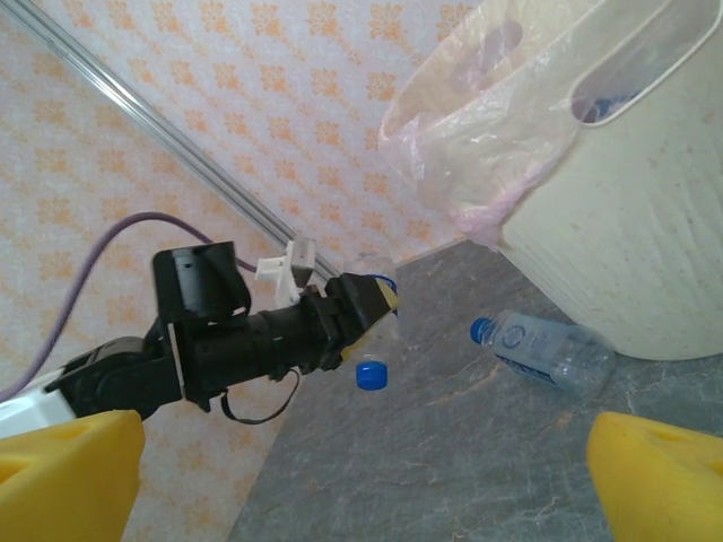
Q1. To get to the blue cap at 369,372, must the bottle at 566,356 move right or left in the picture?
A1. Left.

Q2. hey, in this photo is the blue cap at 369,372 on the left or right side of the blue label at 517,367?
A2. Left.

